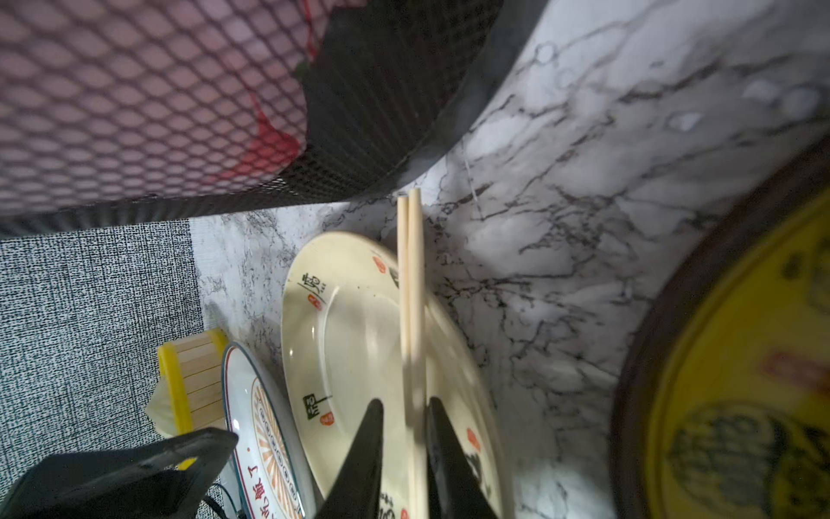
For the cream plate at [341, 319] to end up at the yellow plate at [722, 426], does it shift right or left?
A. left B. right
Answer:
B. right
compared to the yellow plate at [722, 426], is the cream plate at [341, 319] closer to or farther from the camera?
A. farther B. closer
Answer:
A. farther
